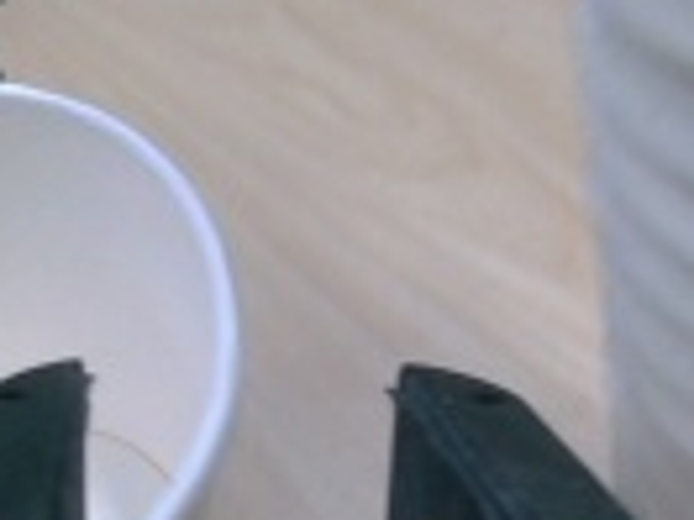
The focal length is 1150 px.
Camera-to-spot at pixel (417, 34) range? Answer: 41.1 centimeters
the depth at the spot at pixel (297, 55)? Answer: 41.8 centimeters
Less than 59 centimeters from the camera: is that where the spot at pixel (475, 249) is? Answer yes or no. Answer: yes
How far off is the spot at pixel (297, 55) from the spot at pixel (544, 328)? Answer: 15.7 centimeters
